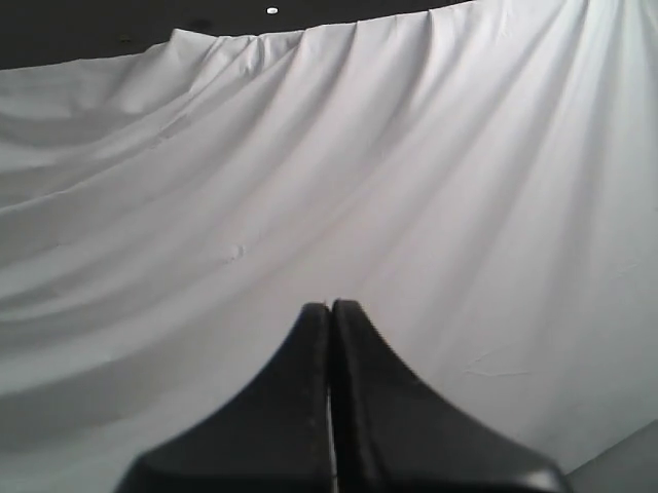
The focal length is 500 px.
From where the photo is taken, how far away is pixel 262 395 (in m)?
0.076

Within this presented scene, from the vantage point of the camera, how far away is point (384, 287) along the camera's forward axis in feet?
2.908

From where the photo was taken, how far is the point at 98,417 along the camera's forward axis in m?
0.896

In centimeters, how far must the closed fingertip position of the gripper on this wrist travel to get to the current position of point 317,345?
2.8

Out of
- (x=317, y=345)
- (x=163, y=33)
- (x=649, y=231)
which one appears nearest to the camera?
(x=317, y=345)

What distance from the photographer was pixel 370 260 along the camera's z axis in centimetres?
90.3

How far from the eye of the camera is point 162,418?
0.886 meters

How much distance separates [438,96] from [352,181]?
0.698ft

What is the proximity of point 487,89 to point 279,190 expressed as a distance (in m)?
0.412

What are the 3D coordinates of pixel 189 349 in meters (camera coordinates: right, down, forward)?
(-0.248, 0.228, 0.919)

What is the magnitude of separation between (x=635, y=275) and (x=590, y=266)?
0.223 ft

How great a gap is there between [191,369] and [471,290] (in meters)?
0.508

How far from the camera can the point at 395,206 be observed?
2.975 ft

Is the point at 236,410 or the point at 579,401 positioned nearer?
the point at 236,410

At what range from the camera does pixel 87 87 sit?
40.04 inches

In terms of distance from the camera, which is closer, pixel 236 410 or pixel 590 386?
pixel 236 410

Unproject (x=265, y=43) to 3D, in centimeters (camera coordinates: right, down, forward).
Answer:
(-12.2, -36.2, 102.0)

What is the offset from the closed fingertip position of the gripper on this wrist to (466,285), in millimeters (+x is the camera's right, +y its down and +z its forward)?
(233, 72, 734)

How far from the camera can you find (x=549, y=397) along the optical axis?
0.815 meters

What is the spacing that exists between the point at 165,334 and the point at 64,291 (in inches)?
7.78

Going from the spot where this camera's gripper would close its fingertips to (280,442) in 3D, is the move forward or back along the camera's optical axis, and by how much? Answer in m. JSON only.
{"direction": "back", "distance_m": 0.059}

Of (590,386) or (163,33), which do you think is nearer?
(590,386)

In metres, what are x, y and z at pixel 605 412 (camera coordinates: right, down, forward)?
(0.436, 0.296, 0.802)

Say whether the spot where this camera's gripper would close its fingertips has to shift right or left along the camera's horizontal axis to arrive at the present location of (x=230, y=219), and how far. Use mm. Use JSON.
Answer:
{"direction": "left", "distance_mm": 183}

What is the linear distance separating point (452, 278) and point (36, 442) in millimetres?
767

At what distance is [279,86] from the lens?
964 mm

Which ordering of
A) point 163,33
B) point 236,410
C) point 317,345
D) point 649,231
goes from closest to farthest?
point 236,410 → point 317,345 → point 649,231 → point 163,33
